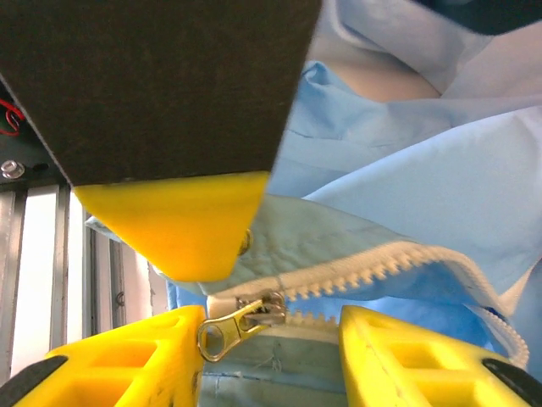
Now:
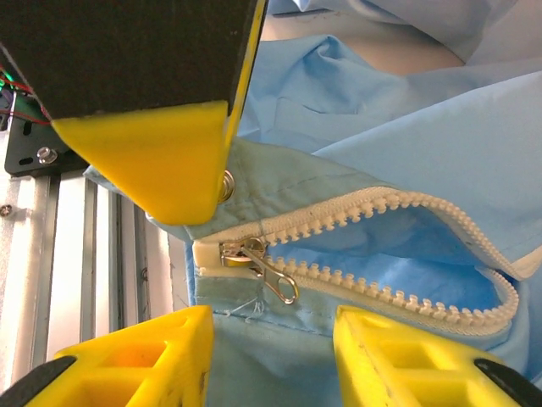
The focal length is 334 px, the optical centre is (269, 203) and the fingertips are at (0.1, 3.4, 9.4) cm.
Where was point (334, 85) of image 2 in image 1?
[321, 110]
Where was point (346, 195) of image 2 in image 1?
[368, 251]
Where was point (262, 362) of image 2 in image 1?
out of view
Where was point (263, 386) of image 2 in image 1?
out of view
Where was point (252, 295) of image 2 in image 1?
[269, 354]
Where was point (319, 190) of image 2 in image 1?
[341, 245]
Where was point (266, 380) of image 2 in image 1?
out of view
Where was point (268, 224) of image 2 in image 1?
[286, 278]
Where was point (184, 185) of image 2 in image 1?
[203, 248]
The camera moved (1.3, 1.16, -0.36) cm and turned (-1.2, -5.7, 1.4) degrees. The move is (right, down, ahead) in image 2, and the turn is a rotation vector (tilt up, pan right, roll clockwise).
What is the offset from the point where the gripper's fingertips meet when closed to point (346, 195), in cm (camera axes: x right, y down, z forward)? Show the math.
Same point in image 1: (368, 251)
Lens distortion: small
Corrected for the turn = (368, 251) rotated by (1.2, 5.7, -1.4) degrees = (406, 243)
Shift in x = 406 − 346 = 60 px
Pixels from centre = 406 − 269 = 137 px
Depth = (focal length × move right − pixels from centre × move ahead) / shift = (334 × 1.3 − 137 × (-0.36)) / 60 = (434.2 − (-49.32)) / 60 = 483.52 / 60 = 8.1 cm
Right of the camera = (x − centre x) × depth / focal length = (346 − 269) × 8.1 / 334 = 1.9 cm
Down from the camera = (y − centre y) × depth / focal length = (195 − 203) × 8.1 / 334 = -0.2 cm
From the fingertips = (right, down, depth) − fingertips = (1.9, -0.2, 8.1) − (0.1, 3.4, 9.4) = (1.8, -3.6, -1.3) cm
Between the fingers? no
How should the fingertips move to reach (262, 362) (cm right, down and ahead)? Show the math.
Same point in image 1: out of view, so can't triangulate
Depth by eye ≈ 9.3 cm
Right of the camera = (x − centre x) × depth / focal length = (262 − 269) × 9.3 / 334 = -0.2 cm
Down from the camera = (y − centre y) × depth / focal length = (362 − 203) × 9.3 / 334 = 4.4 cm
From the fingertips = (right, down, depth) − fingertips = (-0.2, 4.4, 9.3) − (0.1, 3.4, 9.4) = (-0.3, 1.0, -0.1) cm
Between the fingers? yes
